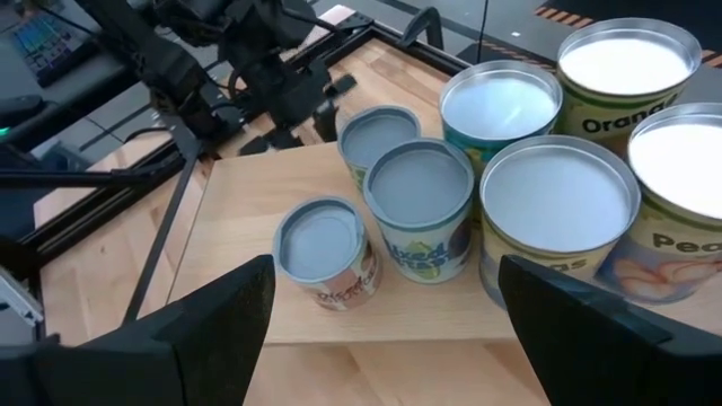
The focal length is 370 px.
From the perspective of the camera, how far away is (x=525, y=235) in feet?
0.563

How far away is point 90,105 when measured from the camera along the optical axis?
0.821m

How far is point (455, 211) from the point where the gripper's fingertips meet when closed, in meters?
0.101

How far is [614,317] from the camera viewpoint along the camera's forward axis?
67mm

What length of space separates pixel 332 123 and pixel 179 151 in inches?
12.58

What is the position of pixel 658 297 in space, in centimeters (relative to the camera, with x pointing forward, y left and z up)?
(21.4, -17.8, -5.4)

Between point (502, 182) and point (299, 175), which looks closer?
point (502, 182)

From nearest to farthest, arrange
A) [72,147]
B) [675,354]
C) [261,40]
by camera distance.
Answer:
[675,354]
[261,40]
[72,147]

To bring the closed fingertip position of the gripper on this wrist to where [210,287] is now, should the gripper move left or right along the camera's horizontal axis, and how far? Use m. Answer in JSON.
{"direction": "left", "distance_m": 0.043}

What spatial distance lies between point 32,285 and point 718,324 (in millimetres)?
817

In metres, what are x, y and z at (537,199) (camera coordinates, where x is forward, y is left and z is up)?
(0.182, -0.090, 0.003)

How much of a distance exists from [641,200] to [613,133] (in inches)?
2.40

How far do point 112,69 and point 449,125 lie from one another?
896 mm

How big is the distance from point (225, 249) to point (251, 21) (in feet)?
0.783

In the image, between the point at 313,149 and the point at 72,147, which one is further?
the point at 72,147

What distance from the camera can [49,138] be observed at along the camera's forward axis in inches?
31.98

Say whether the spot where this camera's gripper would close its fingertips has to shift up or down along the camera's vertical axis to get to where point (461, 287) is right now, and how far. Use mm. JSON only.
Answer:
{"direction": "down", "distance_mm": 40}

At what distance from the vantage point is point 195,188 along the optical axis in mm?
609

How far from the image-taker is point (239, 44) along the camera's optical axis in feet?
1.318

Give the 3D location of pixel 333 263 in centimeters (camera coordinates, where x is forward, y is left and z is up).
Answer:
(23.9, 1.6, -3.8)

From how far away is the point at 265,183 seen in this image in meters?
0.365

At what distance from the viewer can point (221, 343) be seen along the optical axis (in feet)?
0.237

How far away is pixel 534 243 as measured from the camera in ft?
0.552

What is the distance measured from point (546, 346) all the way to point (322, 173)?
0.287 meters

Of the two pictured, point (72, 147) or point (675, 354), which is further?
point (72, 147)

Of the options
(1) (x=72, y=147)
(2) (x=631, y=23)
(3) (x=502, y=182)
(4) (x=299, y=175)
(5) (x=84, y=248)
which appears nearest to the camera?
(3) (x=502, y=182)

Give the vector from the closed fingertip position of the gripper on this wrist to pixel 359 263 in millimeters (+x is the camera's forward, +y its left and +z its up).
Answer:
(127, 10, -19)
